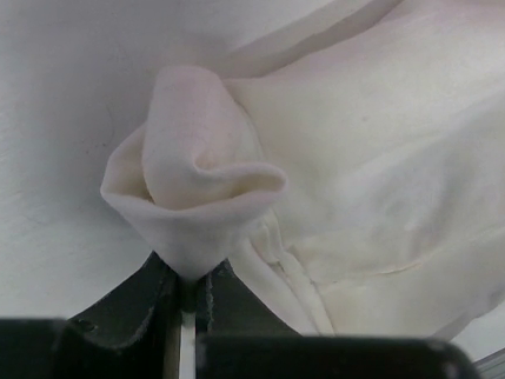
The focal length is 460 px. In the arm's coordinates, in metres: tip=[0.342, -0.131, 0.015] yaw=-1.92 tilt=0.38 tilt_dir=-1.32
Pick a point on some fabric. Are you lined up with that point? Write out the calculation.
Fabric: at (389, 183)
Going straight down, the gripper lands at: (189, 229)
Gap right in the picture ≈ 0.065 m
Gap up in the picture ≈ 0.013 m
Picture right, in the arm's axes = (cos(yaw), sin(yaw)) = (cos(-1.92), sin(-1.92)) = (-0.342, -0.940)
Picture up, in the arm's axes = (-sin(yaw), cos(yaw)) = (0.940, -0.342)
Move = gap right × picture right + gap up × picture up = 0.065 × (-0.342, -0.940) + 0.013 × (0.940, -0.342) = (-0.010, -0.066) m
New position = tip + move = (0.342, -0.131) + (-0.010, -0.066) = (0.332, -0.197) m
Distance to move = √((-0.010)² + (-0.066)²) = 0.067 m
Lined up (within 0.02 m)? 0.067 ≥ 0.02, so no
